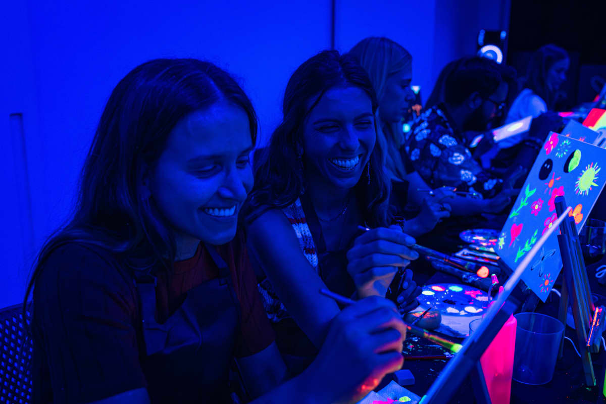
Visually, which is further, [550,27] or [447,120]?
[550,27]

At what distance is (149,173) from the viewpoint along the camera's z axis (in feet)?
2.77

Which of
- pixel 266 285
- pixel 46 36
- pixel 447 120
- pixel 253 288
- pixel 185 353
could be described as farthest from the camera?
pixel 447 120

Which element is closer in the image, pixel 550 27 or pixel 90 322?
pixel 90 322

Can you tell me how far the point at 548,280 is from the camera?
107 cm

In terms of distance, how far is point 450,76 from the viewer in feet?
9.46

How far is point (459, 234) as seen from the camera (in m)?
2.05

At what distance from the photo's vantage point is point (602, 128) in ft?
4.85

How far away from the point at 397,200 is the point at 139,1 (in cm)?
178

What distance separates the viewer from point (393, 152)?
240 cm

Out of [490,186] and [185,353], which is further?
[490,186]

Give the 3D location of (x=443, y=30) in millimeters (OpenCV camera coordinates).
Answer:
(2122, -2604, 6891)

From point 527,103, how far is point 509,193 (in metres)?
2.76

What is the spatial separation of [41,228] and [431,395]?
2203 mm

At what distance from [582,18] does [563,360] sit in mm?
8293

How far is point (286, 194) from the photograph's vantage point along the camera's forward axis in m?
1.35

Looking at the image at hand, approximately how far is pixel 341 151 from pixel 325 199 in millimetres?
201

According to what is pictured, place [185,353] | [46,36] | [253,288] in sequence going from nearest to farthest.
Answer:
[185,353], [253,288], [46,36]

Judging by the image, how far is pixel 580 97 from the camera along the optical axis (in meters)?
6.16

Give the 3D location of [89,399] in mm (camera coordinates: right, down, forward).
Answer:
(-331, 306, 704)

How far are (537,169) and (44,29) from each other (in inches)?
85.3

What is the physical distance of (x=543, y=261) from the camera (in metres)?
1.09

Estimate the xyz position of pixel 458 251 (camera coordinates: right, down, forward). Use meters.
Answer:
(0.63, 0.20, 1.83)
